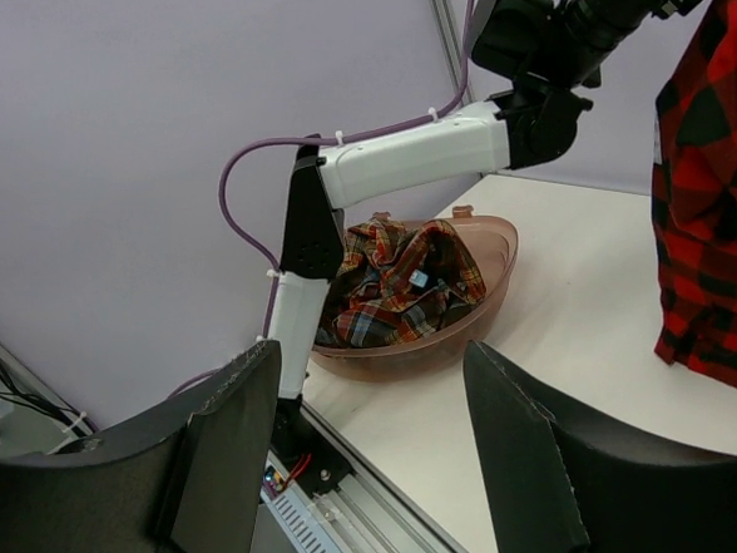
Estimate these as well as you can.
Camera distance of the point at [14, 276] (cm)? Just the number.
=> 73.4
What's the camera's distance to the point at [256, 267] (cm)? Just the number.
=> 96.1
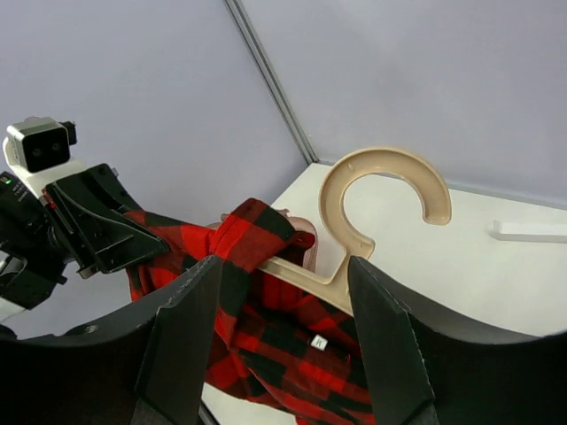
Camera distance of the point at [371, 393] (cm)? Just the number.
=> 11.5
What's the camera's distance to the point at [489, 251] (cm)? Just the number.
=> 66.4
